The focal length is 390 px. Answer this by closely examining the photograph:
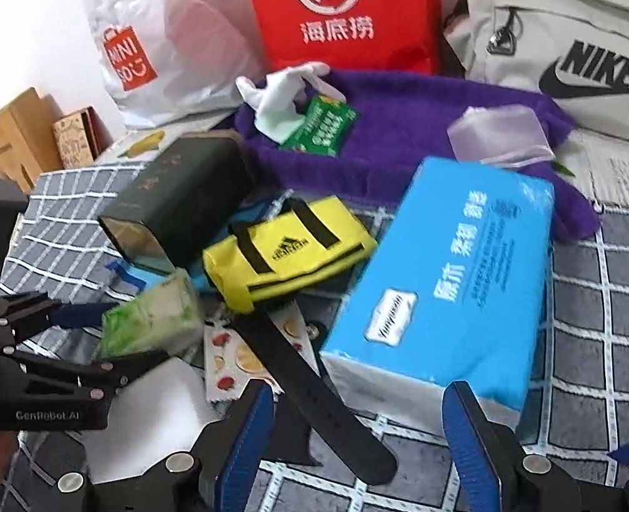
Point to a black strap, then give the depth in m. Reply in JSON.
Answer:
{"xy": [312, 390], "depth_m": 0.197}

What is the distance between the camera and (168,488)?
0.213 feet

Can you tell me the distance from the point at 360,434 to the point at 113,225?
242mm

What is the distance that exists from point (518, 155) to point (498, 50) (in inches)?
7.08

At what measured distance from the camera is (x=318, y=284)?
0.26 meters

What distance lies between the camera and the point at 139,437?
165 millimetres

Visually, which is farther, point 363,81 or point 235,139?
point 363,81

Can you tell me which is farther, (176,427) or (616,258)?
(616,258)

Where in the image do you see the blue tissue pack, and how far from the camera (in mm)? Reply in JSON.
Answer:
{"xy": [449, 291], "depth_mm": 159}

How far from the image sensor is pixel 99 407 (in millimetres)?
156

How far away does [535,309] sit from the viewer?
0.15 m

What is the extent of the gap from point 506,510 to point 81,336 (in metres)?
0.31

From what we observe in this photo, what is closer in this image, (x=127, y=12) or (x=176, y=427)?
(x=176, y=427)

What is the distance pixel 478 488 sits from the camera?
0.07m

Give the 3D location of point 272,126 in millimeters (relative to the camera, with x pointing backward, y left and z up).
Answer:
(-386, 46, 135)

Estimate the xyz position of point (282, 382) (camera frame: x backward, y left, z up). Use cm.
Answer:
(-20.3, 1.8, -6.9)

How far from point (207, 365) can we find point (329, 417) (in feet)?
0.28

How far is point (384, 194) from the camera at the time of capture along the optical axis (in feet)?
0.94

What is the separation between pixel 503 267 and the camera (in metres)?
0.16
